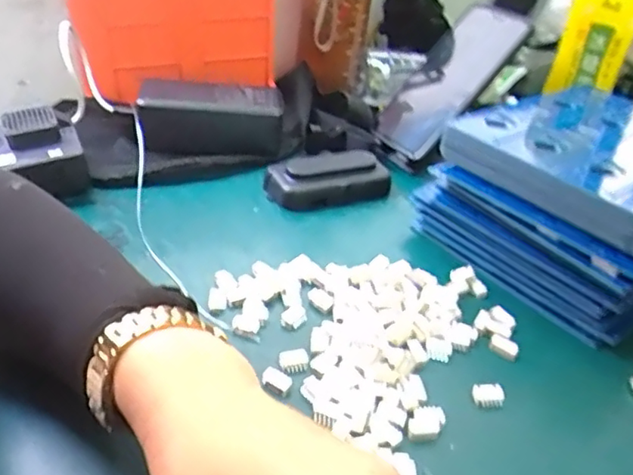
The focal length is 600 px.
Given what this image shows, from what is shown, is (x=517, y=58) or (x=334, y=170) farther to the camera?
(x=517, y=58)

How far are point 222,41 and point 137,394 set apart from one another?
0.473 m

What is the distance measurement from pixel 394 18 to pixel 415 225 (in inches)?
13.79

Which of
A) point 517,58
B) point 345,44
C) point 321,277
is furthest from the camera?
point 517,58

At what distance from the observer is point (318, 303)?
399 millimetres

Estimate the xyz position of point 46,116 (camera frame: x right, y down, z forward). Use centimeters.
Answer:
(-21.9, -9.8, 47.2)

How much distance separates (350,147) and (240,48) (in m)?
0.166

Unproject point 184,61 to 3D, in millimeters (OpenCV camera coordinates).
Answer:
(-136, -181, 611)

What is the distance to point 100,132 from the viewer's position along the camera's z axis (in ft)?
1.786

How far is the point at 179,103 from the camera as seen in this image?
1.740 ft

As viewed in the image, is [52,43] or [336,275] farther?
[52,43]

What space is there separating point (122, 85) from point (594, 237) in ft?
1.493

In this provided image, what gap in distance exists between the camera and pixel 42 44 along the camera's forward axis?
554 millimetres

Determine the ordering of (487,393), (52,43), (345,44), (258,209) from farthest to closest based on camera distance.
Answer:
(345,44) → (52,43) → (258,209) → (487,393)

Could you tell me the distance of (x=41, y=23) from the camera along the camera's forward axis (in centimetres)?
54.8

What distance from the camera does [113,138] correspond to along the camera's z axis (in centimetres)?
54.8

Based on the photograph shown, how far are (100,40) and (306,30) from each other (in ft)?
0.700

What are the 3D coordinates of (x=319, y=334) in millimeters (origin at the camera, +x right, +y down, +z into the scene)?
(2, 60, 372)

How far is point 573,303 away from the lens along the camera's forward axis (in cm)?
39.7

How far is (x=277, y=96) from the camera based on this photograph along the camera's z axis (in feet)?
1.856

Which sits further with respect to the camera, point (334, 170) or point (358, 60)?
point (358, 60)

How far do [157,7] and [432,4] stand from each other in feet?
0.983

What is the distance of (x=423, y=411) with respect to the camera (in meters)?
0.325
